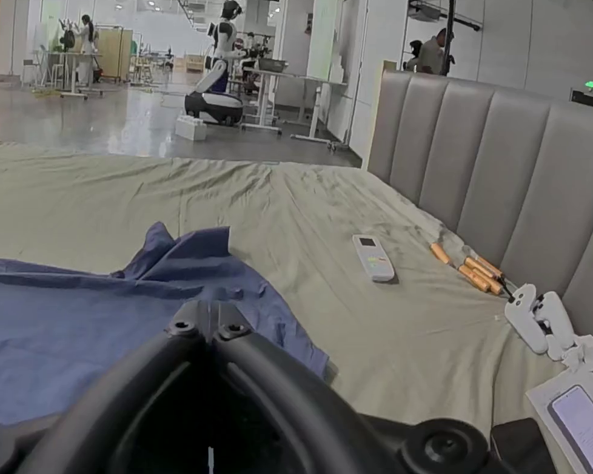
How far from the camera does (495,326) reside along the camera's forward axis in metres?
0.510

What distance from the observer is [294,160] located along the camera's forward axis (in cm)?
304.6

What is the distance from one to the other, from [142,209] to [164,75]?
21.235 feet

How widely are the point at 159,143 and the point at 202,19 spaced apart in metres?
4.711

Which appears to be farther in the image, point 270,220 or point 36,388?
point 270,220

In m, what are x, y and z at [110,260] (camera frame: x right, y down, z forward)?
(-0.278, 0.046, 0.473)

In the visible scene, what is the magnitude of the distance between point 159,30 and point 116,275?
7.166 meters

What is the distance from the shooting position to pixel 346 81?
365.2 cm

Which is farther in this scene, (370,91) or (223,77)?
(223,77)

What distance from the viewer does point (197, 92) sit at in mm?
3669

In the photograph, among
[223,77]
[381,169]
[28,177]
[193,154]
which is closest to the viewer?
[28,177]

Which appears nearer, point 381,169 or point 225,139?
point 381,169

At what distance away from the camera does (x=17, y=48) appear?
431.3 cm

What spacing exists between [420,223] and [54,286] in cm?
75.7

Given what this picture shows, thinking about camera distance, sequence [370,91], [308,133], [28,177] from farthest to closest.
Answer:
1. [308,133]
2. [370,91]
3. [28,177]

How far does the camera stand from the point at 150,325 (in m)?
0.386

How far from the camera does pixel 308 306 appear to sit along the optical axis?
495 mm

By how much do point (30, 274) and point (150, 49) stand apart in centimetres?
709.1

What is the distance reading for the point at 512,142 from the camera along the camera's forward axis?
0.606 m

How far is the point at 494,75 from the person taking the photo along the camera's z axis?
752.2 centimetres

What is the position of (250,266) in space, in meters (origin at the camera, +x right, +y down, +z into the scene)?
(-0.072, 0.048, 0.553)

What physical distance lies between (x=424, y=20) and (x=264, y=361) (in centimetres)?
1057.0

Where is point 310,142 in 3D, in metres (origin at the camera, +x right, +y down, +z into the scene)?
(0.177, -1.077, 3.893)
